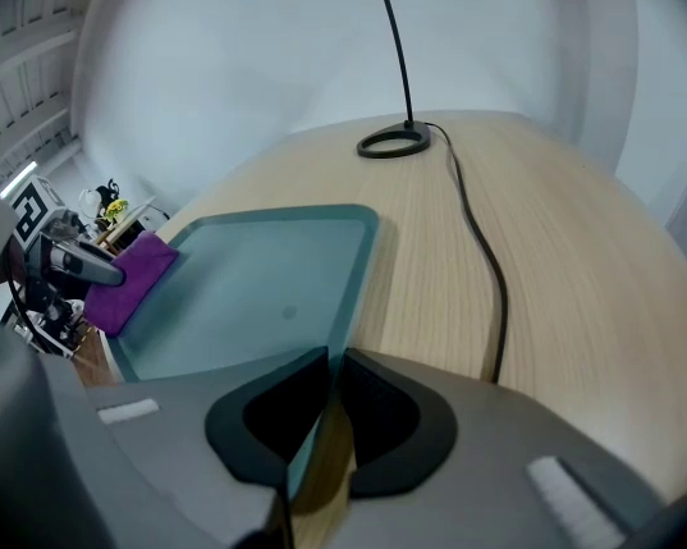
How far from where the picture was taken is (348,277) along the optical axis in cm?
14.5

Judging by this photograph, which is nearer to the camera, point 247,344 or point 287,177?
point 247,344

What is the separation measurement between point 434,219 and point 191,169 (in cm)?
154.0

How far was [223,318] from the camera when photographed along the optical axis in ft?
0.483

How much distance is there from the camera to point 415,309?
0.394 feet

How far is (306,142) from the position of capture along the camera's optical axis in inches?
20.16

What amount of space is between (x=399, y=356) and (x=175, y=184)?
1.857 m

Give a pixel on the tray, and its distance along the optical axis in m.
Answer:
(266,278), 0.166 m

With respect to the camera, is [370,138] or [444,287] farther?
[370,138]

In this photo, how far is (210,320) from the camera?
0.488 ft

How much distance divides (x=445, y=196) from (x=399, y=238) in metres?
0.085

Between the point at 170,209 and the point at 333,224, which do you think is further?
the point at 170,209

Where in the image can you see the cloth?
[129,282]

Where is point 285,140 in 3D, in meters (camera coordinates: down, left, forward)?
(-0.553, 0.239, 0.673)

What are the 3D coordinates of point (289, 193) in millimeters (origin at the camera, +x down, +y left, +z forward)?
(-127, 85, 283)

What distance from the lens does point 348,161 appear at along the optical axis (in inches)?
12.41

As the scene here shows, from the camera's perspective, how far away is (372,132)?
42.3 cm

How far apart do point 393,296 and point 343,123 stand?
75.8 cm

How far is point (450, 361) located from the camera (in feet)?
0.309
